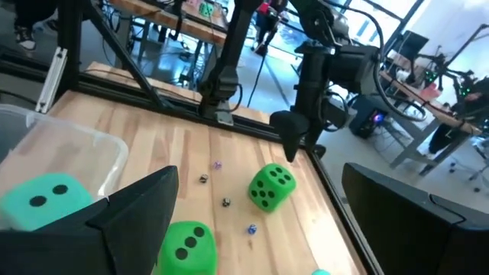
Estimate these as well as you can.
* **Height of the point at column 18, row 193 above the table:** 8.4 cm
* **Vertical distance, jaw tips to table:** 34.3 cm
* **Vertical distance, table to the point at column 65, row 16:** 18.1 cm
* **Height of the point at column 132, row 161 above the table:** 0.0 cm
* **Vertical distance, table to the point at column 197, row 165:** 0.0 cm
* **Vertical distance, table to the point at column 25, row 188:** 8.4 cm
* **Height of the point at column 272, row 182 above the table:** 7.8 cm
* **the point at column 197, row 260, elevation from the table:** 7.9 cm
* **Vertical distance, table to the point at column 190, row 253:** 7.9 cm
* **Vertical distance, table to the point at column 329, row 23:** 38.9 cm
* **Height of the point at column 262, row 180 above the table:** 6.4 cm
